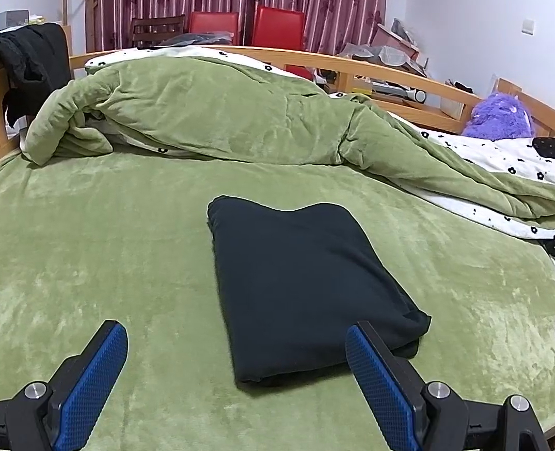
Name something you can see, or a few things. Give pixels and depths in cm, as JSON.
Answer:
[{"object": "black garment", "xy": [304, 284], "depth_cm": 41.1}, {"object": "green bed cover", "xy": [35, 274], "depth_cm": 41.2}, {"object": "bunched green duvet", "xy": [232, 119], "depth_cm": 81.5}]

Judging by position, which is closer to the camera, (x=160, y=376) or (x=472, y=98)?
(x=160, y=376)

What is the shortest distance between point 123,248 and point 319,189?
0.454 metres

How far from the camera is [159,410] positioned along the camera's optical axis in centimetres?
29.3

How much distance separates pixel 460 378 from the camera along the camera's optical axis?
1.210 feet

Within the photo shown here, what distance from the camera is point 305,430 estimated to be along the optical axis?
0.303 metres

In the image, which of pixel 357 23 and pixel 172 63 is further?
pixel 357 23

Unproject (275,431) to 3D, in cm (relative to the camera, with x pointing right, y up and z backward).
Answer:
(0.5, -22.6, -29.9)

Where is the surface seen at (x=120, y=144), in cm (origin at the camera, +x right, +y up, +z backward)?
(-44.9, 24.2, -82.3)

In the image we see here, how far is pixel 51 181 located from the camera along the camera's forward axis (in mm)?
648

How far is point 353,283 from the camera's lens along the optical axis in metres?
0.427

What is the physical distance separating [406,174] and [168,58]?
2.446ft

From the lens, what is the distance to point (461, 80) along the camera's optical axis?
158.7 centimetres

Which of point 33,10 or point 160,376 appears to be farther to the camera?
point 33,10

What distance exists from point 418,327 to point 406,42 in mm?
2233

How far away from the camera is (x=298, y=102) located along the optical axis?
90.5 cm

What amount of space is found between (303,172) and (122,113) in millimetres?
498

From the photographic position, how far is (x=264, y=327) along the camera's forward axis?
1.150 feet
